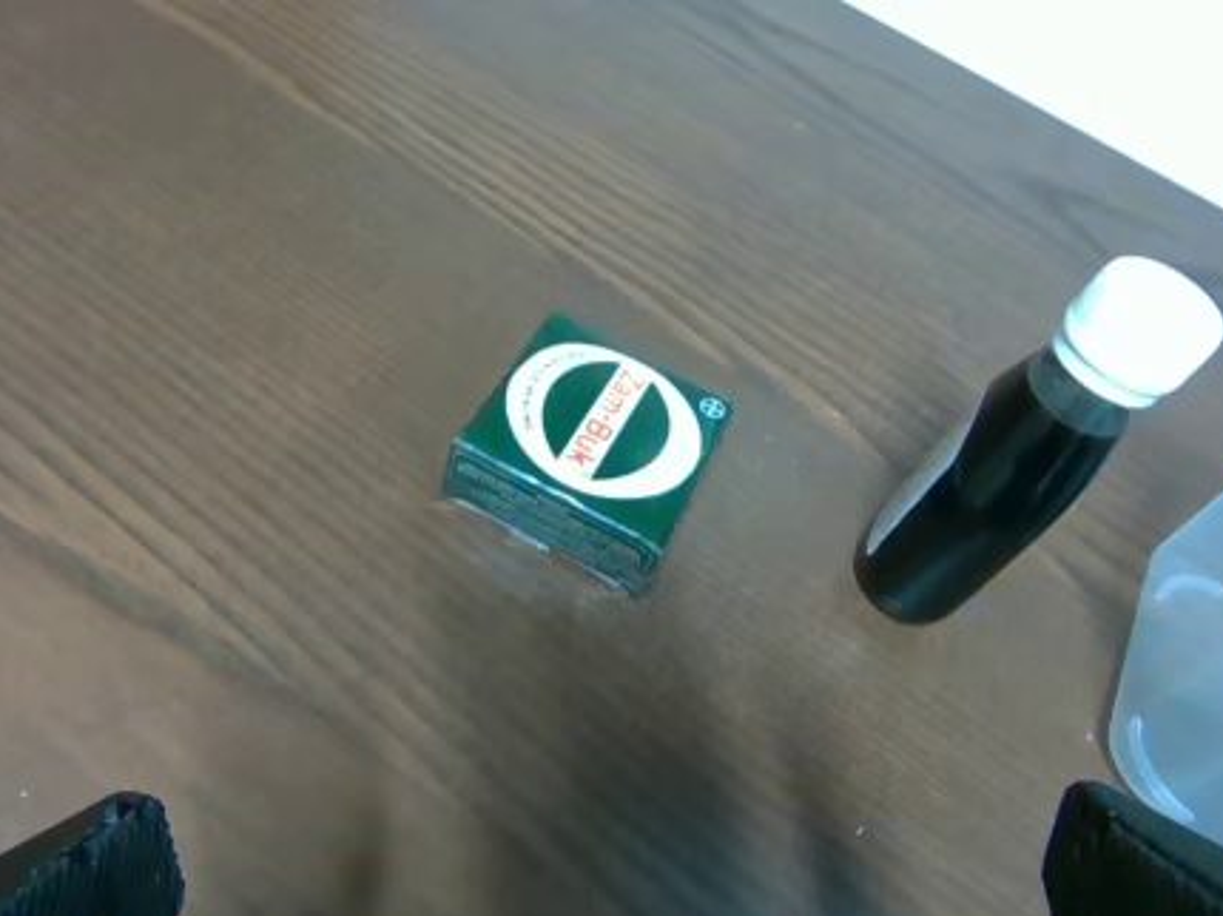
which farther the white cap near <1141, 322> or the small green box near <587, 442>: The small green box
